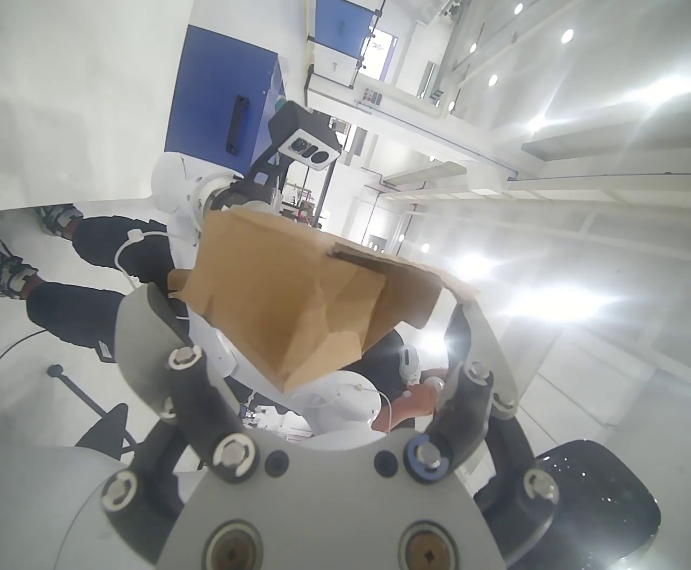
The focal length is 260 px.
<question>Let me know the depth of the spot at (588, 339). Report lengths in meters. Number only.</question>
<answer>4.523</answer>
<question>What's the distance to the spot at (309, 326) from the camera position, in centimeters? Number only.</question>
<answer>12.0</answer>
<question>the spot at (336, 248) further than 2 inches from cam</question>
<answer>Yes.</answer>
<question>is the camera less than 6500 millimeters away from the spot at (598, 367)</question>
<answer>Yes.</answer>
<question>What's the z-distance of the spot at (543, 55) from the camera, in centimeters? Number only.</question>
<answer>415.8</answer>
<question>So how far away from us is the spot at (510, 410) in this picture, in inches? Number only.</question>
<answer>2.9</answer>
